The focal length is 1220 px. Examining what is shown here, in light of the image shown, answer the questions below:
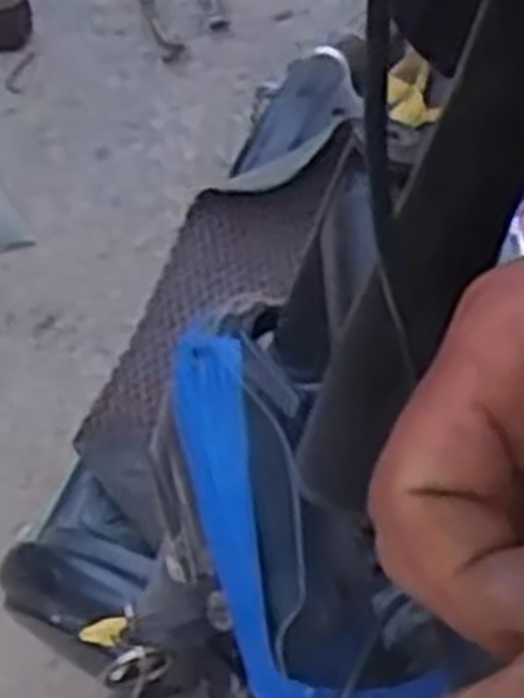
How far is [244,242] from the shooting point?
95.5 centimetres

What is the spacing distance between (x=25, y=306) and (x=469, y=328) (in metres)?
1.23

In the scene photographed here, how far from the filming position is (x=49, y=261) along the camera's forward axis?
4.815 feet

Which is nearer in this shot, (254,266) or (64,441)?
(254,266)

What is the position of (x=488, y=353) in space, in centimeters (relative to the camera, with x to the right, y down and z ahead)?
(4.1, 0.1, 22.3)

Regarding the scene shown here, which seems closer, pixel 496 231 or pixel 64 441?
pixel 496 231

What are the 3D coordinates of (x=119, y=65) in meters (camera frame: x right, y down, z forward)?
(-0.187, -0.367, 1.626)

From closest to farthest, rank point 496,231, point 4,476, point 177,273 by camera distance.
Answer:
point 496,231 < point 177,273 < point 4,476

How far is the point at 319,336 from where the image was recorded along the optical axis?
42.7 centimetres

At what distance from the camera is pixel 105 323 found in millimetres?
1413

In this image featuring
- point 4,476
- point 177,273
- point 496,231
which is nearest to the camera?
point 496,231

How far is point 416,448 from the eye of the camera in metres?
0.23

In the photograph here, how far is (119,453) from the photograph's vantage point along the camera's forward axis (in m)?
0.81

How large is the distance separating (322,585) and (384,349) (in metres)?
0.13

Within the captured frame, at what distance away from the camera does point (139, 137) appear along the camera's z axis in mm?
1571

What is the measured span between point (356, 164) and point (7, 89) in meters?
1.29

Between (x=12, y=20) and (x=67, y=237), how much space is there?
0.34 meters

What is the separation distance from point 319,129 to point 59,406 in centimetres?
53.8

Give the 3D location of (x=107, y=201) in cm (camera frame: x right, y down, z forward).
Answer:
(-19.1, -18.1, 152.0)

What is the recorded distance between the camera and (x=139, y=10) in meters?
1.66

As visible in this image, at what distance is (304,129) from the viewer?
3.146 feet

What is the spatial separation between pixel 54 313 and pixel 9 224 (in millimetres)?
136
